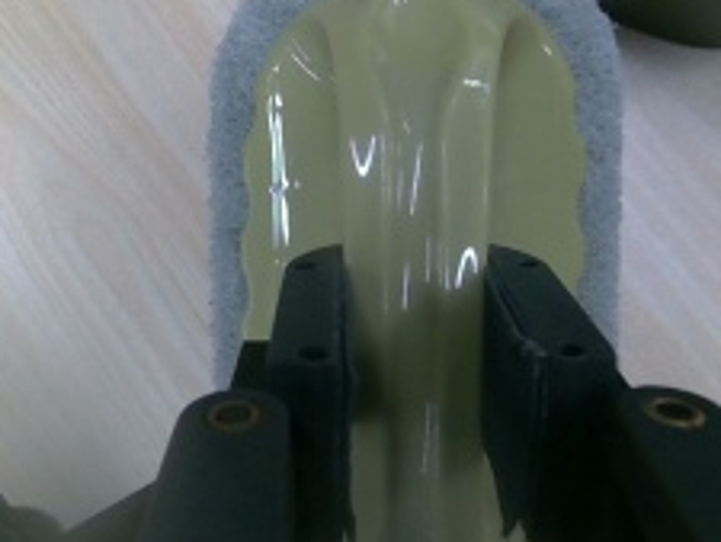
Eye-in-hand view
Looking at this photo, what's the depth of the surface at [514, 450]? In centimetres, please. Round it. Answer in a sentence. The distance between the lens and the surface at [514, 450] is 8cm.
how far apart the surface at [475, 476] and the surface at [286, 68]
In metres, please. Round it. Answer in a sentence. The segment joining the surface at [475, 476] and the surface at [286, 68] has a length of 0.07m.
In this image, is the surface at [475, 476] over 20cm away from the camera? no
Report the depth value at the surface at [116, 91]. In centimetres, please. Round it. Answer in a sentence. In this image, the depth of the surface at [116, 91] is roughly 20cm.
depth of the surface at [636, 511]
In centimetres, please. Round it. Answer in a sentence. Measured from the camera, the surface at [636, 511] is 7cm away.
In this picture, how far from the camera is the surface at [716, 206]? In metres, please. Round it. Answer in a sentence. From the lens, the surface at [716, 206] is about 0.19m away.
